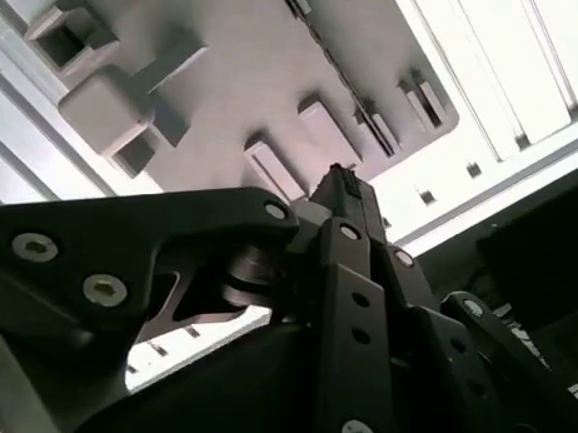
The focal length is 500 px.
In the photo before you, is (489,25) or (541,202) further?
(541,202)

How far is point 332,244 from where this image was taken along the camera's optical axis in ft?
0.36

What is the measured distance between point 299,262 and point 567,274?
1138mm

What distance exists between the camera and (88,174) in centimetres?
38.0

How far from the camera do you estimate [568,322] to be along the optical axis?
3.272 feet

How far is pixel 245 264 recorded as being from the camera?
110mm

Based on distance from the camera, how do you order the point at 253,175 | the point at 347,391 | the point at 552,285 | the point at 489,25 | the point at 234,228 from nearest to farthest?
the point at 347,391
the point at 234,228
the point at 489,25
the point at 253,175
the point at 552,285

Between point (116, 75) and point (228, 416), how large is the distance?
0.17 m

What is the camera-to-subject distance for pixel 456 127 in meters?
0.34

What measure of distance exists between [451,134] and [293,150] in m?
0.12

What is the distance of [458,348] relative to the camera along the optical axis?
93mm

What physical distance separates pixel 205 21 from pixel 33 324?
28.5cm

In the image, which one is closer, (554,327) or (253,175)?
(253,175)

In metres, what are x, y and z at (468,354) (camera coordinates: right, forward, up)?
(0.034, 0.091, -0.026)

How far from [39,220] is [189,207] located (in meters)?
0.03

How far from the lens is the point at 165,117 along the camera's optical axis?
0.33 m

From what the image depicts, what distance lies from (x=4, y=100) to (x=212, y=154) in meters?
0.15

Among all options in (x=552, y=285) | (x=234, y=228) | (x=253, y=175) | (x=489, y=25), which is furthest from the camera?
(x=552, y=285)

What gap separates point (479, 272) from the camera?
4.465 feet

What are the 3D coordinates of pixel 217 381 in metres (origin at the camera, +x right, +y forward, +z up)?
(-0.010, 0.071, -0.024)

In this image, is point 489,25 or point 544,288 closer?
point 489,25

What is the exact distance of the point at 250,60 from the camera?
329 mm

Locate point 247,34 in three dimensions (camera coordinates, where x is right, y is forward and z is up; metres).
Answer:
(-0.027, 0.321, 0.116)
